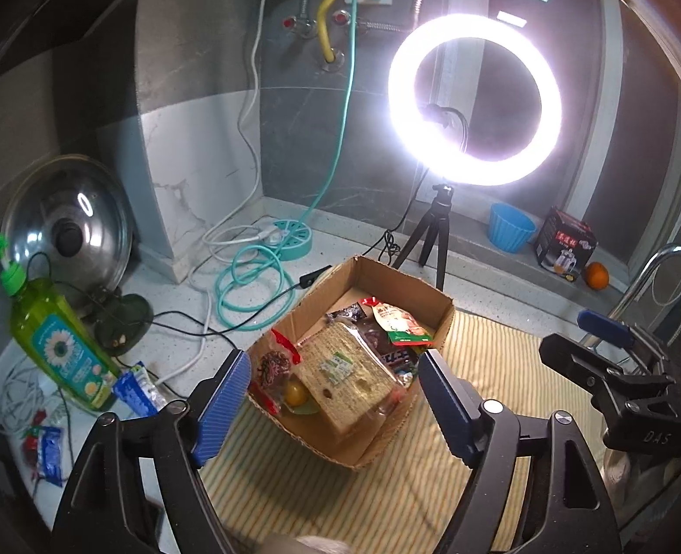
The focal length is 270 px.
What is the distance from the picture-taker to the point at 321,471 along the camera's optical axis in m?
0.229

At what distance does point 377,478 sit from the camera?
0.227 metres

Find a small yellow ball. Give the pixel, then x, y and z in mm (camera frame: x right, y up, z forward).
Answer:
(296,393), at (-48, -128, 271)

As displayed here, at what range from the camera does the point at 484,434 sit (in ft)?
0.201

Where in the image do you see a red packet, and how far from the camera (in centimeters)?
(274, 368), 26.1 centimeters

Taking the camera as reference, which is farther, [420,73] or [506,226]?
[506,226]

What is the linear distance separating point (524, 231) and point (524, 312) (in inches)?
6.96

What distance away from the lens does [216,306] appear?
1.382 feet

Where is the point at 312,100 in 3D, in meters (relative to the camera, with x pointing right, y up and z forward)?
(-0.053, 0.350, 0.445)

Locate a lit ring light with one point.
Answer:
(475, 100)

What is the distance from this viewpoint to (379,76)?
14.89 inches

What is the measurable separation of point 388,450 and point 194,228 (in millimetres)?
494

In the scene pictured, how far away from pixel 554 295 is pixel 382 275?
421 millimetres

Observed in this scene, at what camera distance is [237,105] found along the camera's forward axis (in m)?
0.429

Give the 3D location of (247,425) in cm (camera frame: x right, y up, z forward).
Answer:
(-10.6, -16.9, 25.8)

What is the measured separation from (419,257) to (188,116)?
0.520 m

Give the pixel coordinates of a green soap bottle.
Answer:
[57,340]

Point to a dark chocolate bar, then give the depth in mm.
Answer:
(394, 355), 320 mm

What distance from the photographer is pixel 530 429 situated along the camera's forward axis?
56mm

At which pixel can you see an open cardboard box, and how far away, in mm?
[445, 321], 343 mm

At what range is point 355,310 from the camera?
1.233 ft

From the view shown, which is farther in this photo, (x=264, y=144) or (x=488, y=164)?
(x=264, y=144)

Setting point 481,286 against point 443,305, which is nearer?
point 443,305
